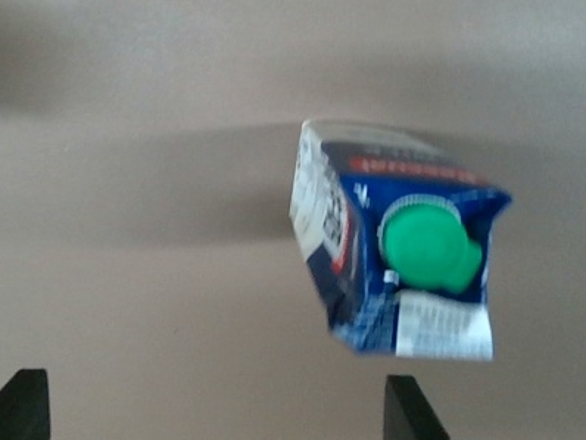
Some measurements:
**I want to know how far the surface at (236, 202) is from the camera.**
42.2 centimeters.

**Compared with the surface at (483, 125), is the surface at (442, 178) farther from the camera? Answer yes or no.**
No.

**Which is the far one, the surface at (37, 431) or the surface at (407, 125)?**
The surface at (407, 125).

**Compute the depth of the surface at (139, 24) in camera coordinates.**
38.2 centimeters.

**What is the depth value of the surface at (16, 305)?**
43.5 centimeters.

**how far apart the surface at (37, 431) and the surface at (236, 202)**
28.8 centimeters.

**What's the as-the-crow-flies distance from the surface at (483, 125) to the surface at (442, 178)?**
19.6 centimeters.

